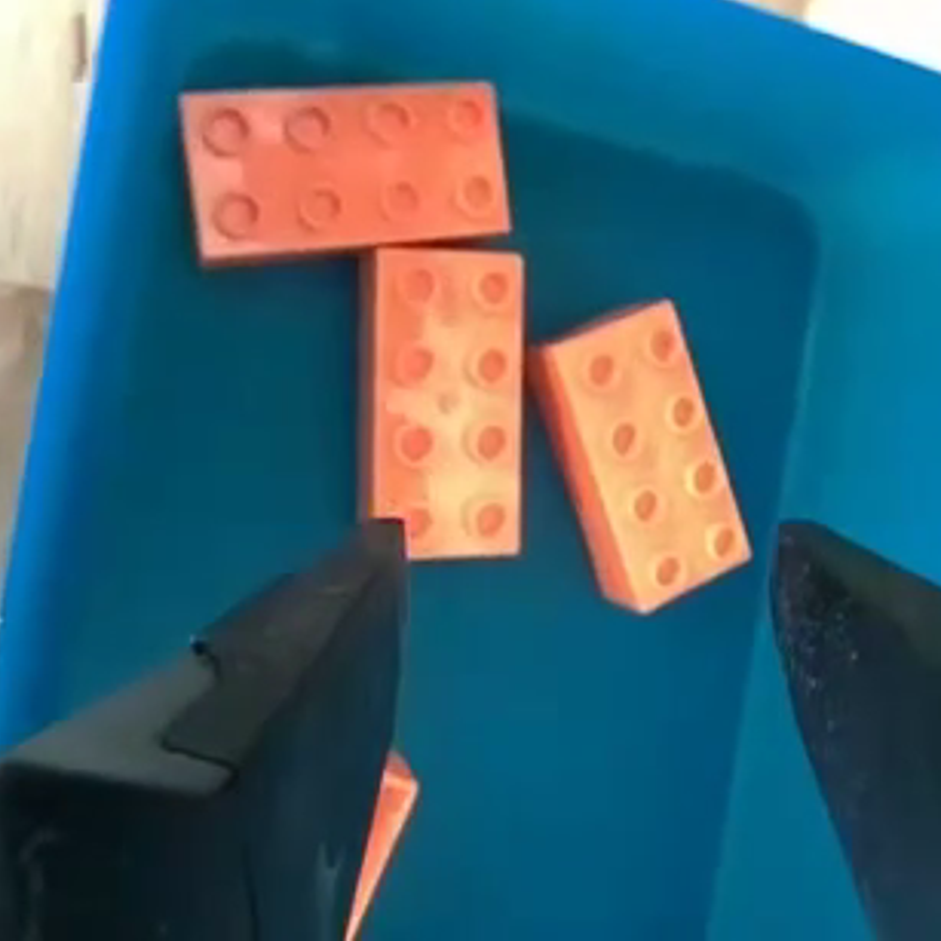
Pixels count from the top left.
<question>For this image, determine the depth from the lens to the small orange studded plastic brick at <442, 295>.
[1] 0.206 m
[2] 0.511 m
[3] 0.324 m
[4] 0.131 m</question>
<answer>[1] 0.206 m</answer>
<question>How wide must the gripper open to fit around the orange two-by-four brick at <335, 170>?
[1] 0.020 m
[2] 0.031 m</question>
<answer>[2] 0.031 m</answer>
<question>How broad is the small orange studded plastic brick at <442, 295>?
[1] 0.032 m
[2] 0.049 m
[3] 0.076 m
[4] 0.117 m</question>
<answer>[1] 0.032 m</answer>
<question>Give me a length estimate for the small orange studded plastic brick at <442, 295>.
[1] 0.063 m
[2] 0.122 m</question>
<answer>[1] 0.063 m</answer>
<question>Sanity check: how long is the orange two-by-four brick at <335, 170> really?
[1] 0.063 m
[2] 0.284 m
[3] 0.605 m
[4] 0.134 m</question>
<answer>[1] 0.063 m</answer>
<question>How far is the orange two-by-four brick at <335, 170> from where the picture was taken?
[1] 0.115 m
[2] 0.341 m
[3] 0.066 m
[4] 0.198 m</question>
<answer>[4] 0.198 m</answer>
